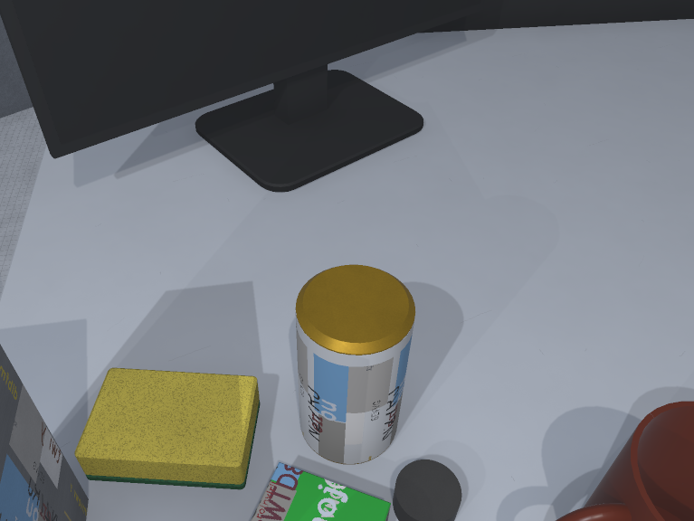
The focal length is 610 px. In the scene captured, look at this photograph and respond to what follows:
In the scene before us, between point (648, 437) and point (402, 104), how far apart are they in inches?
19.25

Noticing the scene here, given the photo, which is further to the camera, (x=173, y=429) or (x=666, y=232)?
(x=666, y=232)

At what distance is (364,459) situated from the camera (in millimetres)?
388

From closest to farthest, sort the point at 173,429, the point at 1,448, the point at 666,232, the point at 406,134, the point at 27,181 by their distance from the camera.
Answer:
the point at 1,448
the point at 173,429
the point at 666,232
the point at 406,134
the point at 27,181

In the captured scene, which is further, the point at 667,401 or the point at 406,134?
the point at 406,134

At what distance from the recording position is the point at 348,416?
0.351 m

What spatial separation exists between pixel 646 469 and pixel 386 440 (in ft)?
0.500

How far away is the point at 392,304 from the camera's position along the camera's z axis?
332 mm

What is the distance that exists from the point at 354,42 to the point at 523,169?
8.95 inches

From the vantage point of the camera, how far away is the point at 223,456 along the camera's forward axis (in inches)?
14.22

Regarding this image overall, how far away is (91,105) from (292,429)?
312mm

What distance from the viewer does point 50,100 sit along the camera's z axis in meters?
0.478

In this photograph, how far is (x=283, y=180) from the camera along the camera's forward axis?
0.599 m

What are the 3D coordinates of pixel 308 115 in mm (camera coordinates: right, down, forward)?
(-43, -164, 687)

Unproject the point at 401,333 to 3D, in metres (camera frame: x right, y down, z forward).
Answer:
(0.029, 0.038, 0.320)

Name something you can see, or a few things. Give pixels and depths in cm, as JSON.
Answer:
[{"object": "sponge", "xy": [171, 429], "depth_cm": 37.3}, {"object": "cap", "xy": [426, 496], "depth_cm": 36.1}, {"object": "can", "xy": [352, 360], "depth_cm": 31.5}, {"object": "monitor", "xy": [217, 54], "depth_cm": 55.4}]

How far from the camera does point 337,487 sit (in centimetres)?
35.6

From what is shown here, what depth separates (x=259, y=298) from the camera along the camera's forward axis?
498 millimetres
